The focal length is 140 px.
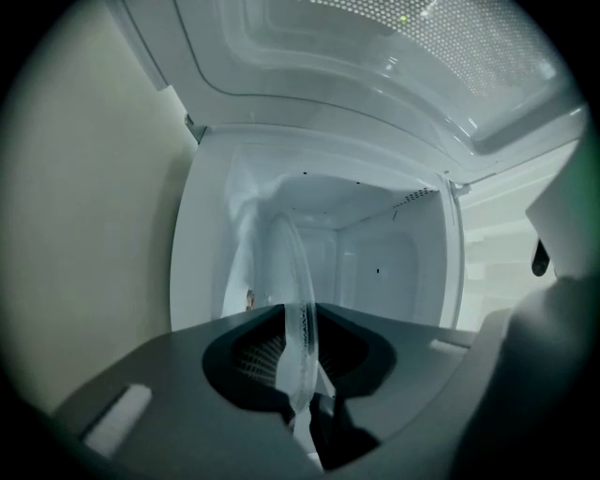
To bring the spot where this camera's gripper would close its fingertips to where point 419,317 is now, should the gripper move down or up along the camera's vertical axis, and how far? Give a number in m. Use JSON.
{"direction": "down", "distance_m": 0.023}

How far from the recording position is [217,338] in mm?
52

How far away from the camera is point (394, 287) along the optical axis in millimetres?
156

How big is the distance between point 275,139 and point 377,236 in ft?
0.627

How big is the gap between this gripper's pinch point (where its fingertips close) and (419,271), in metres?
0.115

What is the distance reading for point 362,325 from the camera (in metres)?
0.063

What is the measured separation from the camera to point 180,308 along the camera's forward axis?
0.202ft

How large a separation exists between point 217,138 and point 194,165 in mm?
22

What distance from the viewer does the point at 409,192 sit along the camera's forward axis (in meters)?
0.111

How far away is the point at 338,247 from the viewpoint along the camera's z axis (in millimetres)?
322

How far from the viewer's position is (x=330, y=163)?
0.093 m

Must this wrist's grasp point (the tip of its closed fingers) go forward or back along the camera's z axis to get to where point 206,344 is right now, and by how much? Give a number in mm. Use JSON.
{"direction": "back", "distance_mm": 63}

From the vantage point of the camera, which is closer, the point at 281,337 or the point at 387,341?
the point at 387,341

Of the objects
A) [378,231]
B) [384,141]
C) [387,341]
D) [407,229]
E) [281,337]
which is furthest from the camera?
[378,231]

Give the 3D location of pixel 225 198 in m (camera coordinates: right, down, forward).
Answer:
(-0.041, -0.023, 0.073)

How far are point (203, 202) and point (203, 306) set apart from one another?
0.057 metres

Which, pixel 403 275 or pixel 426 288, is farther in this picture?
pixel 403 275

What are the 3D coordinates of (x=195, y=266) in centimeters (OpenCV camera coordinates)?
(-5.6, 1.5, 6.6)

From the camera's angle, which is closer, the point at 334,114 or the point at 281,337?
the point at 334,114

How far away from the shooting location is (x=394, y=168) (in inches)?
3.42

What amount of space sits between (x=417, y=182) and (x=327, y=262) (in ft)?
0.833

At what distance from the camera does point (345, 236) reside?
301 mm

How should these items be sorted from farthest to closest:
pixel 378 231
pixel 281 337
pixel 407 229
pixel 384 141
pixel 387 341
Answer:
1. pixel 378 231
2. pixel 407 229
3. pixel 281 337
4. pixel 384 141
5. pixel 387 341

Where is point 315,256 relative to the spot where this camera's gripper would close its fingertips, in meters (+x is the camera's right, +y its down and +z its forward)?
(0.029, -0.014, 0.211)

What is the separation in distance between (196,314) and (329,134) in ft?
0.425

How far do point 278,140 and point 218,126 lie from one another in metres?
0.038

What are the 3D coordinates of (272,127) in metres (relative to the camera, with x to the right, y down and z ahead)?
(-0.016, -0.064, 0.069)
